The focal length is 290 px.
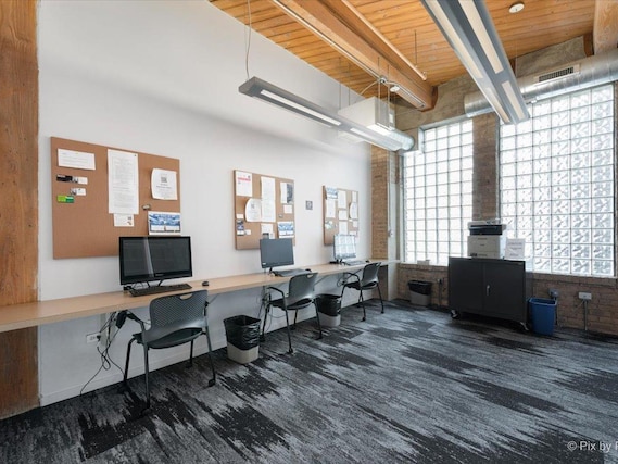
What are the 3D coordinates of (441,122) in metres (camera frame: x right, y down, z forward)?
(2.44, -2.01, 5.17)

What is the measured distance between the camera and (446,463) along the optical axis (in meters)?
1.70

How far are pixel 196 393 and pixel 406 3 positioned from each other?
4.51m

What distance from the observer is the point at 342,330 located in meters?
4.04

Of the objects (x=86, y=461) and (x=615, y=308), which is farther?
(x=615, y=308)

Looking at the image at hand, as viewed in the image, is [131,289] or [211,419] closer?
[211,419]

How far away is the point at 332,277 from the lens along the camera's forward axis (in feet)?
16.4

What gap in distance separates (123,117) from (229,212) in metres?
1.40

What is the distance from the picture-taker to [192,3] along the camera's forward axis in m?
3.27

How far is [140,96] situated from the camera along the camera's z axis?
2923 mm

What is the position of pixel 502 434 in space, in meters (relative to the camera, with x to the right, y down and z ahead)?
(1.33, 1.39, 1.92)

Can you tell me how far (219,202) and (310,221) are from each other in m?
1.56

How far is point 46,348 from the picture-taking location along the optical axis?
2.42 meters

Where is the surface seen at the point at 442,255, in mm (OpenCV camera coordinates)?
(2538, 453, 5330)

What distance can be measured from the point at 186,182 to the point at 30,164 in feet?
3.96

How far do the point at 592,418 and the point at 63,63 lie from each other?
5036 mm

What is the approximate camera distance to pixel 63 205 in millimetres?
2520

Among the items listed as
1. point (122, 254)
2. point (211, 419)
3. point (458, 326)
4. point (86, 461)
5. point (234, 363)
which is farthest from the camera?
point (458, 326)

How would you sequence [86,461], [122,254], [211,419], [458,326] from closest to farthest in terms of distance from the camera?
[86,461]
[211,419]
[122,254]
[458,326]

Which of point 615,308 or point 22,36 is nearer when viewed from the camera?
point 22,36

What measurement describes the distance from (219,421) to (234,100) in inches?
133

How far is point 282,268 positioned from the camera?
165 inches

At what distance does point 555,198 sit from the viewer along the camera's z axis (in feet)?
13.4
